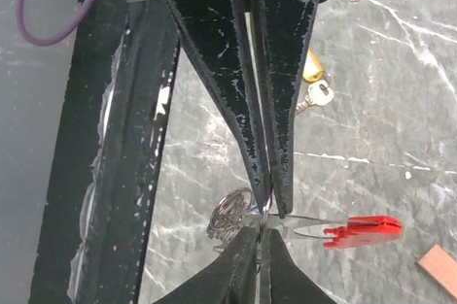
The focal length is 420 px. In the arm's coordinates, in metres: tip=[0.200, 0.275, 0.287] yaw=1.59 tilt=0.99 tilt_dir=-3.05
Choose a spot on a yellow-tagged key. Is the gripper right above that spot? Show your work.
Yellow-tagged key: pixel (316, 73)
Spot straight below the gripper: (300, 236)
Error right in the image ~ 0.018 m
Error up in the image ~ 0.167 m
Image right, in the arm's axes = (cos(yaw), sin(yaw)) = (cos(1.59), sin(1.59)) = (-0.019, 1.000)
Image up, in the arm's axes = (-sin(yaw), cos(yaw)) = (-1.000, -0.019)
Move = error right * image right + error up * image up = 0.018 * (-0.019, 1.000) + 0.167 * (-1.000, -0.019) = (-0.167, 0.015) m
Target = tip + move = (0.200, 0.275) + (-0.167, 0.015) = (0.033, 0.290) m
Length of the move = sqrt((-0.167)**2 + 0.015**2) = 0.168 m
Lined up (within 0.02 m)? 0.168 >= 0.02, so no
